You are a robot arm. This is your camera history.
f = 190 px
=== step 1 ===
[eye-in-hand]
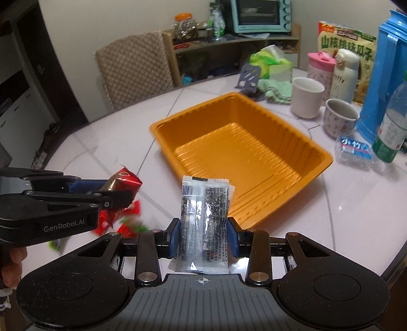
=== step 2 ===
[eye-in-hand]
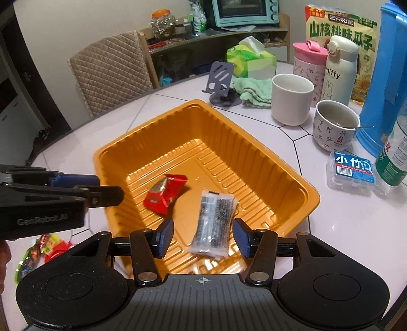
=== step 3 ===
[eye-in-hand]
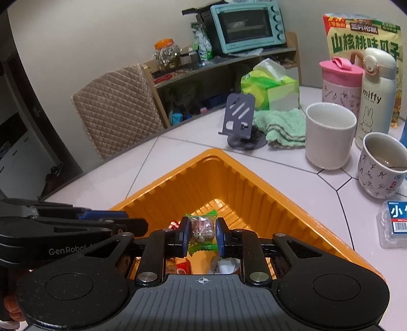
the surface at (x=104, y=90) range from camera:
85.3 centimetres
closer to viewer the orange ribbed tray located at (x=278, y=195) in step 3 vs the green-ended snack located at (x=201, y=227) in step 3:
The green-ended snack
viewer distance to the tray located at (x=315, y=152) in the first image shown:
26.9 centimetres
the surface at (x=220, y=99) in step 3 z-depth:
114.7 centimetres
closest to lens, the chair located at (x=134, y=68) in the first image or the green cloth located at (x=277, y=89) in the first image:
The green cloth
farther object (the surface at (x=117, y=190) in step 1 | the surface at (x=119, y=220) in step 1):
The surface at (x=119, y=220) in step 1
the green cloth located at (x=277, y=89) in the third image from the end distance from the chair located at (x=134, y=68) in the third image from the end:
90.5 centimetres
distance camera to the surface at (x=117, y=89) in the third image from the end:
101.8 centimetres
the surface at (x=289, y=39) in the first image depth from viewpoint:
95.3 centimetres
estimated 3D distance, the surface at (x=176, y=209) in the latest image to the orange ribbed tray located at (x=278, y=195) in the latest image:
14.3 centimetres
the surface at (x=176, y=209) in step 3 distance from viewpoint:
26.5 centimetres
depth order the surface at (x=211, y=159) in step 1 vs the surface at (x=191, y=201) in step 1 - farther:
The surface at (x=211, y=159) in step 1
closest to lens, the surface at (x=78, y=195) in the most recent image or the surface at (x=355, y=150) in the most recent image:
The surface at (x=355, y=150) in the most recent image
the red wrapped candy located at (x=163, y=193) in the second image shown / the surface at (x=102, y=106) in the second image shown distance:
102.9 centimetres
